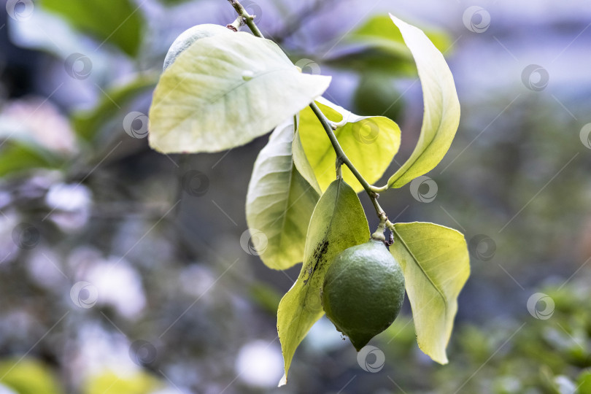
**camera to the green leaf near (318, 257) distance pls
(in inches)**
13.5

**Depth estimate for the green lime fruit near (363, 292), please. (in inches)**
12.6

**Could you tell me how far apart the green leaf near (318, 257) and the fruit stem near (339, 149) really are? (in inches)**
2.0

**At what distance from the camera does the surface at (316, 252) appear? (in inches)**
13.4

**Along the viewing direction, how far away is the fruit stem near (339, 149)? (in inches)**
13.2

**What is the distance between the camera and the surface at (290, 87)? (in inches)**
11.6

